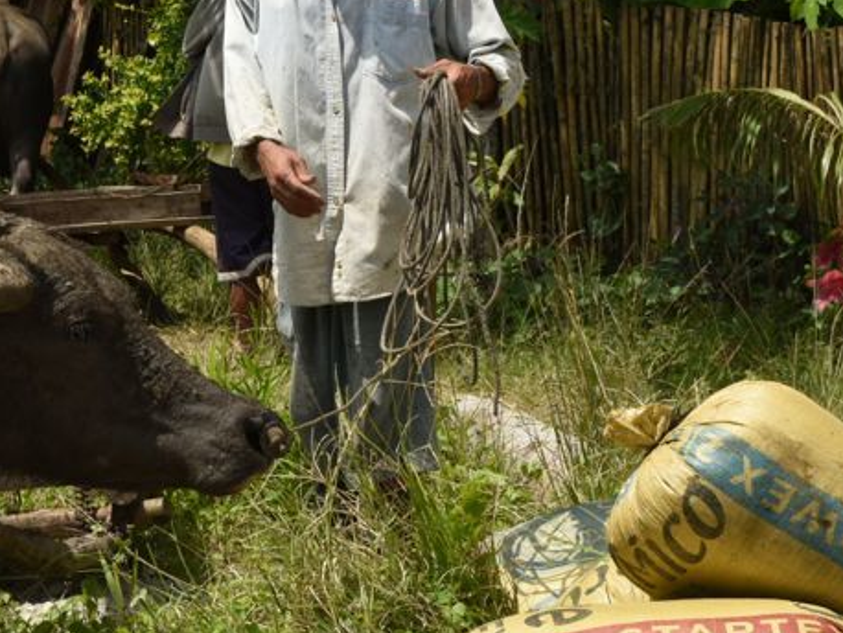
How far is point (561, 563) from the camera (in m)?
5.164
